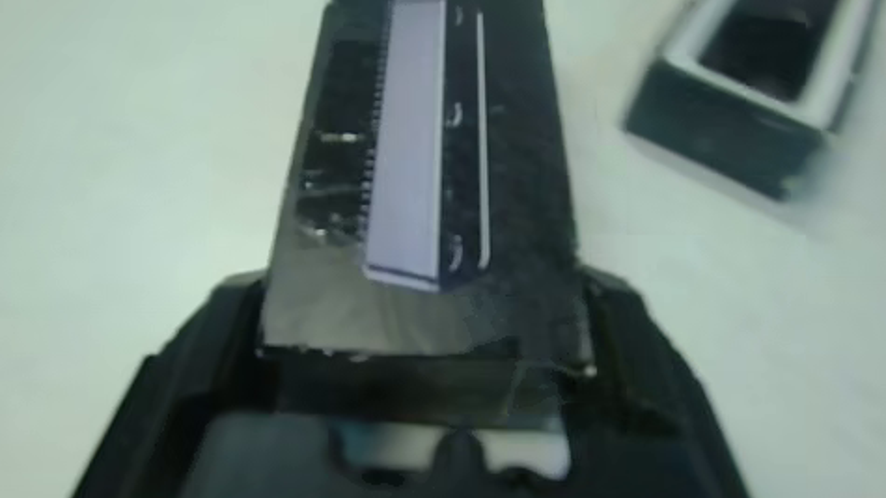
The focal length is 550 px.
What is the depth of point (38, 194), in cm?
13.7
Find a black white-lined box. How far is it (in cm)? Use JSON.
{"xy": [760, 47], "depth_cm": 15.0}
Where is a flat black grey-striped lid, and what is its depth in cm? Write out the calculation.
Pixel: (428, 155)
Opposite edges: (293, 159), (568, 176)
Apparent size = sqrt((568 - 293)**2 + (176 - 159)**2) = 276 px
Real size ~ 5.2 cm
Distance from the camera = focal length * real size / apparent size = 550 * 5.2 / 276 = 10.4 cm
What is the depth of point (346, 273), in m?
0.092
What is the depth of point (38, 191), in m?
0.138
